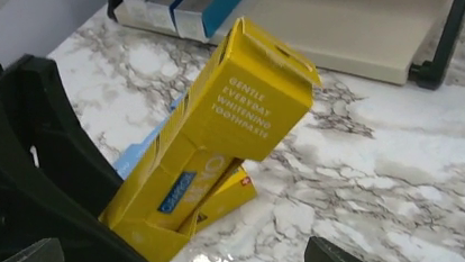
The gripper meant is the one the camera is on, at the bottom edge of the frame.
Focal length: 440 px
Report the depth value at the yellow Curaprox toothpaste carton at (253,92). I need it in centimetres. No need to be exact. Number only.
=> 16
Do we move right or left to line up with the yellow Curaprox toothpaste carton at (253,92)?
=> right
